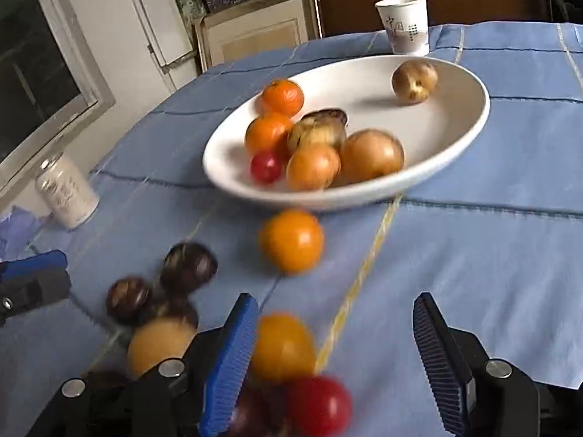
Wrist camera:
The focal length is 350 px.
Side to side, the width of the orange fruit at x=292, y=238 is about four centimetres.
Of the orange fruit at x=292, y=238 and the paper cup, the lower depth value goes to the orange fruit.
